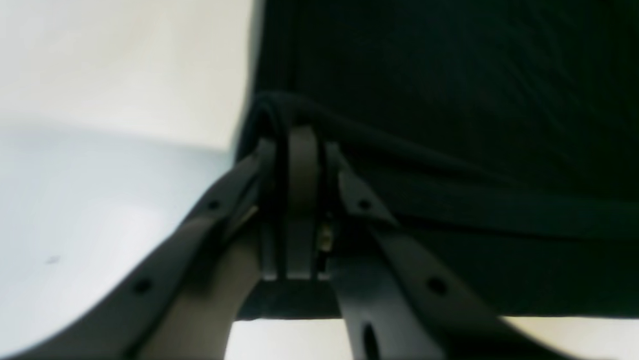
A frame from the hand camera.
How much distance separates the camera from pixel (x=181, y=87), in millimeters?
approx. 152 mm

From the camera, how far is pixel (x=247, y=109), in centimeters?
approx. 17 cm

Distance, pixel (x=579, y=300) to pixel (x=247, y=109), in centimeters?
approx. 27 cm

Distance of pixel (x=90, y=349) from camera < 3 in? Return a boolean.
true

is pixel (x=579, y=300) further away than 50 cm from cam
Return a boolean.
false

